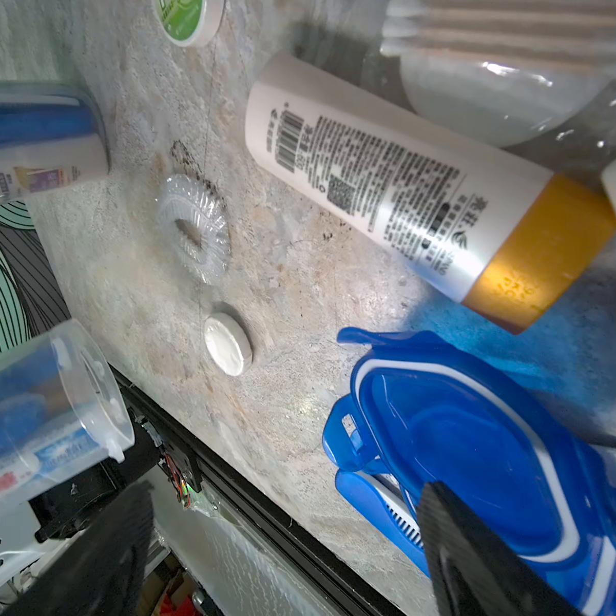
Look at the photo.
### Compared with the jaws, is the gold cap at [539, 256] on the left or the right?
right

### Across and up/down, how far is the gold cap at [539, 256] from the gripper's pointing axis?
right 2.6in; up 2.3in

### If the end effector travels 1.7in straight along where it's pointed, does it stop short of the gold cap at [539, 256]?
no

